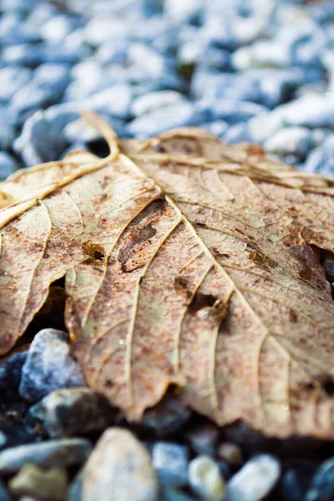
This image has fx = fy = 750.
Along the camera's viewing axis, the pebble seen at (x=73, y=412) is eighteen centimetres out.
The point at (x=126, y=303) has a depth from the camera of twenty centimetres.
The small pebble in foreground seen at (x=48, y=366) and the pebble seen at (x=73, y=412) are two centimetres apart.
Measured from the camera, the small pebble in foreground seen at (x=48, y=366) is twenty centimetres away.
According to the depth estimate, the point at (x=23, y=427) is nineteen centimetres from the camera.
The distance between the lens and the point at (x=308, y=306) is twenty centimetres.
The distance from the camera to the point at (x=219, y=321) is twenty centimetres.
